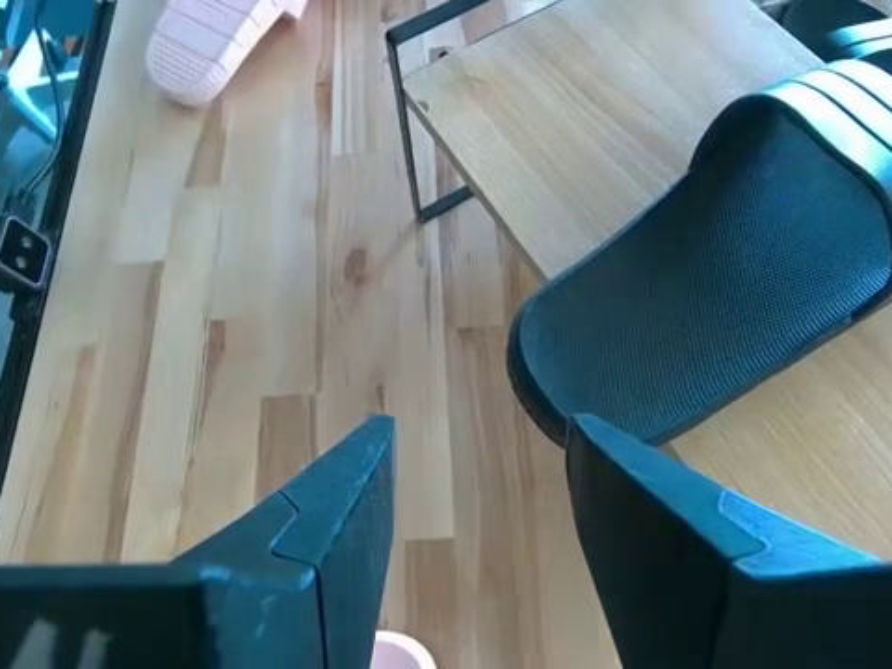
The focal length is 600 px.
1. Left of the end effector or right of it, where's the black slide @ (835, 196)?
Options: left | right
right
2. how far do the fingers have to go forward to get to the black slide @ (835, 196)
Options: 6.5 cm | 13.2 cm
13.2 cm
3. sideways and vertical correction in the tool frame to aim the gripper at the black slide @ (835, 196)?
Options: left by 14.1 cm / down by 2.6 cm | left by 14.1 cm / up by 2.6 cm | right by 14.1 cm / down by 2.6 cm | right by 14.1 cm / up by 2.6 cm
right by 14.1 cm / up by 2.6 cm
